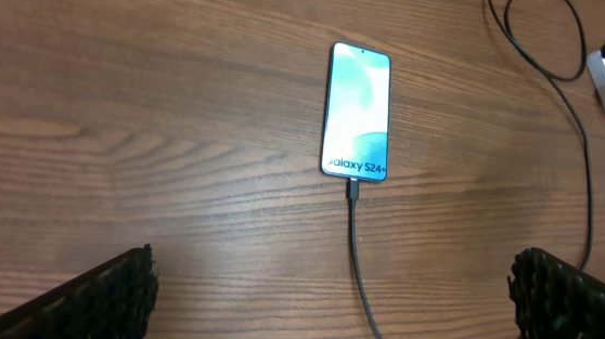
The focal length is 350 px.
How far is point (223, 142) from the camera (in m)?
0.345
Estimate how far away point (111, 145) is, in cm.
31.2
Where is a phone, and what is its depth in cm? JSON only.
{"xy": [356, 131], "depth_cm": 38.8}
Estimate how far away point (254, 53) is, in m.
0.381
